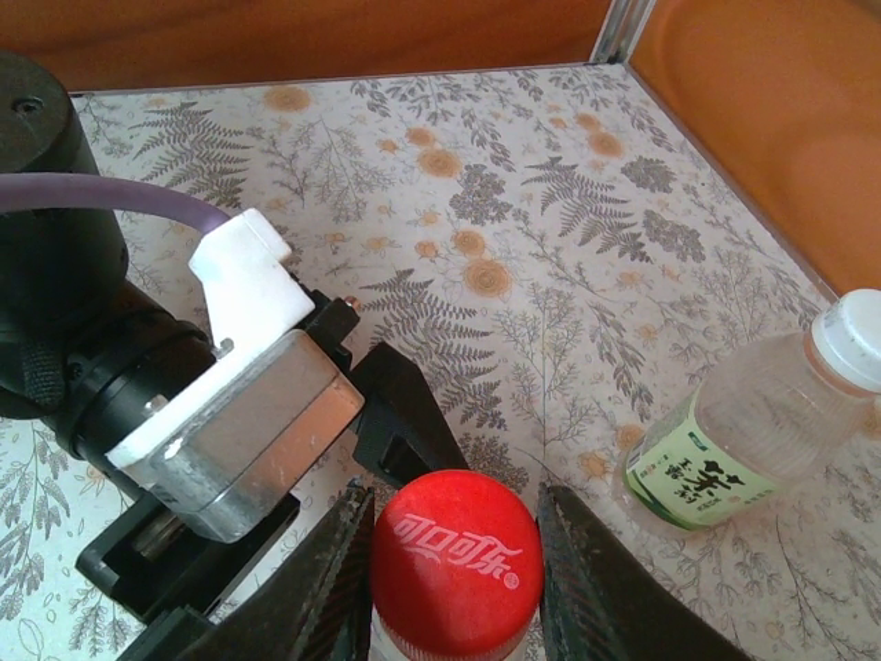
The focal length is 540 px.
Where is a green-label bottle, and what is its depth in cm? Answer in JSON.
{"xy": [744, 441], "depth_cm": 24.9}
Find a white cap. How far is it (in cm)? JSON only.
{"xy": [854, 338], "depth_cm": 20.0}
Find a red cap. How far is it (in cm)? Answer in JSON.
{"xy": [453, 558], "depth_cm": 8.4}
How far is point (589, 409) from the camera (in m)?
0.40
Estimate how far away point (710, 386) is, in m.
0.27
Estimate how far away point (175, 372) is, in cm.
17.8
